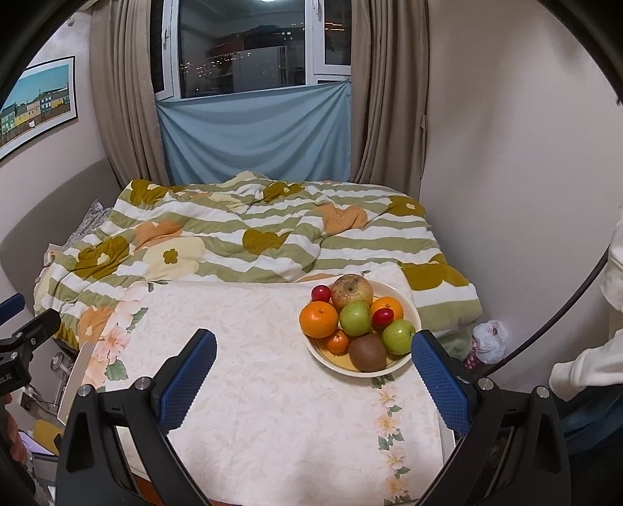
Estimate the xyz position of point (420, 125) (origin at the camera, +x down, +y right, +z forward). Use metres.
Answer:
(-0.796, 0.615, 1.078)

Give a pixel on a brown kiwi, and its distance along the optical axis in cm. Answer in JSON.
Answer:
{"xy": [367, 352], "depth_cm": 32.1}

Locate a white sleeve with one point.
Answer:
(592, 358)

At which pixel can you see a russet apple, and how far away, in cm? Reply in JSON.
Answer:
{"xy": [351, 290], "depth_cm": 39.3}

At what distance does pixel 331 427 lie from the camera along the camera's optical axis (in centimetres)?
27.3

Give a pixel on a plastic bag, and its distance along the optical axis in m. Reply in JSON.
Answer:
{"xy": [490, 341], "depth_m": 0.617}

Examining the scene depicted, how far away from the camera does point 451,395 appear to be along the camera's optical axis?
2.66 inches

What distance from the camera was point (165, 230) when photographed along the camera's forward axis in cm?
91.1

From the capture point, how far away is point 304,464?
231 millimetres

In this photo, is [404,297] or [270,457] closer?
[270,457]

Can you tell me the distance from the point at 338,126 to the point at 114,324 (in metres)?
1.53

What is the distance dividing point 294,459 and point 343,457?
0.211 feet

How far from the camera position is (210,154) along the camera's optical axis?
4.655ft

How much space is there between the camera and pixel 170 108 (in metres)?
1.15

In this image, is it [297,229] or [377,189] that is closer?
[297,229]

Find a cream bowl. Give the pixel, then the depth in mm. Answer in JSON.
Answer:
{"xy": [412, 311], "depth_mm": 383}

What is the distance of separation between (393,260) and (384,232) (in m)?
0.19

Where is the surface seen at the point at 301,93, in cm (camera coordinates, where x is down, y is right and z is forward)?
(-106.2, -6.5, 118.9)

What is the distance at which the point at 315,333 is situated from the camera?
0.34 meters

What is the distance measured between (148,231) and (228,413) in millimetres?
928

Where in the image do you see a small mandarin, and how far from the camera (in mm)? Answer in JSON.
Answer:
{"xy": [337, 341], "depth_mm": 346}

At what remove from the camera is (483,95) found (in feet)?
1.85

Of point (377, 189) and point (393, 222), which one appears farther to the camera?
point (377, 189)
